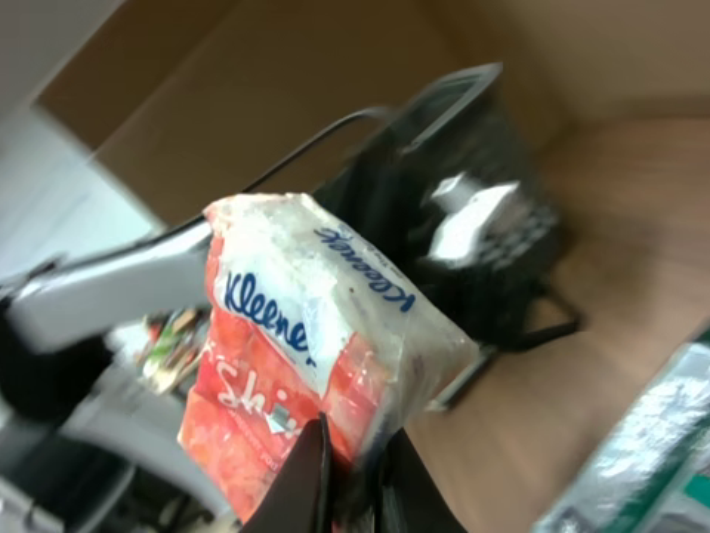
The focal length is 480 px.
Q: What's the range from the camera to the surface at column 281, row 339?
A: 4 in
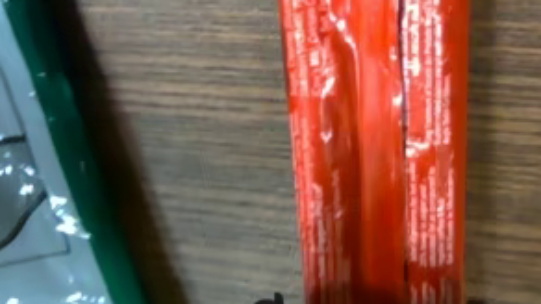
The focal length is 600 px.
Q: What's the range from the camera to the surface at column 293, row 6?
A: 3 in
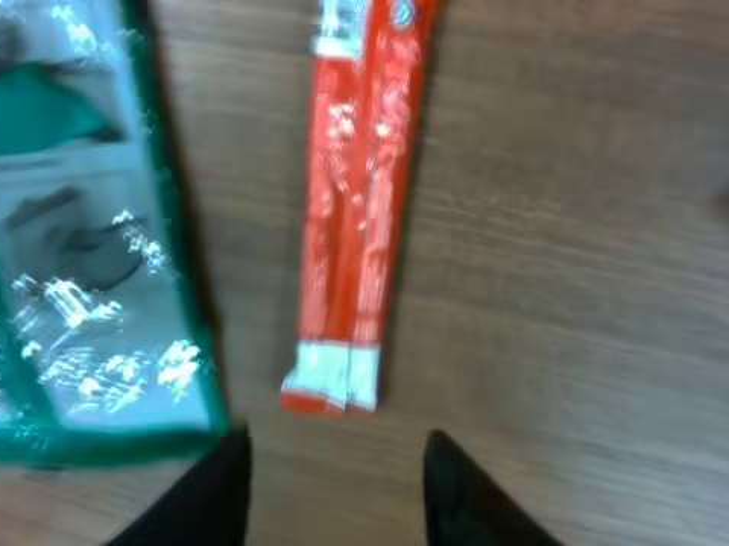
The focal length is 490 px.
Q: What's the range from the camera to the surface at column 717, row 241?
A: 6 in
